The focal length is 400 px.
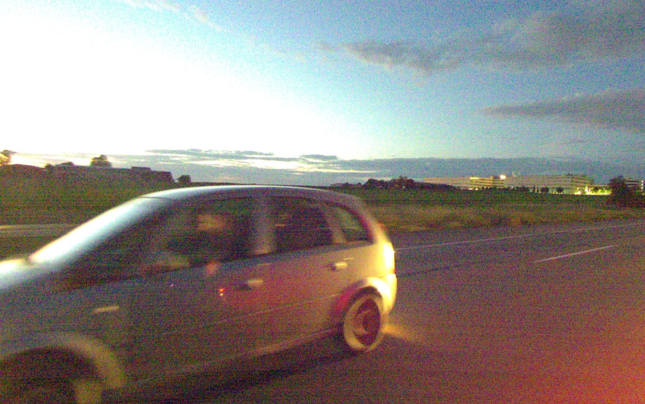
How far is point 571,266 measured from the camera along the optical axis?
9.02m

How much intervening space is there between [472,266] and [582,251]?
212 inches

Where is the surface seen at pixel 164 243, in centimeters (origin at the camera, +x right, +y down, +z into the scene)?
(-127, 32, 332)

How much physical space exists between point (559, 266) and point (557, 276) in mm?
1454

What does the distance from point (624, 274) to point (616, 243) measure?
7.33 m

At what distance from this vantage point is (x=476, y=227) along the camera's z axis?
2187 centimetres

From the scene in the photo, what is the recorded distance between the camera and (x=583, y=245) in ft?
44.2

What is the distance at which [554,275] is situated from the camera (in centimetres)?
797

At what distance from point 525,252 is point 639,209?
47844mm

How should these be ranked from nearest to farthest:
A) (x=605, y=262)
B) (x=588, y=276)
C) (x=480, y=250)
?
(x=588, y=276) < (x=605, y=262) < (x=480, y=250)

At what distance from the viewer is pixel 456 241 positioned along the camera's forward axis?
14.7 meters

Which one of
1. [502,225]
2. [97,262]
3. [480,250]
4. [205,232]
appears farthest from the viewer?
[502,225]

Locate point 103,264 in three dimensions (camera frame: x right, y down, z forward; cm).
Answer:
(-170, 47, 323)

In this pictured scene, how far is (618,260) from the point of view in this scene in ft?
33.3

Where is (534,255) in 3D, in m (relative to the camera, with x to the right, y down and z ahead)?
(5.96, 1.44, 11.03)

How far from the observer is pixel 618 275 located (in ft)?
26.3

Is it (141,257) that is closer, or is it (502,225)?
(141,257)

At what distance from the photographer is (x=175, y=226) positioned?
358cm

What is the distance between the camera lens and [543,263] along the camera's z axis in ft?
30.8

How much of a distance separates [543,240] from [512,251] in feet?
14.7

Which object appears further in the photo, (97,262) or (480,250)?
(480,250)

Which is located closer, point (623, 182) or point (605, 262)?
point (605, 262)

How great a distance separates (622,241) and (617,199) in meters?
46.4
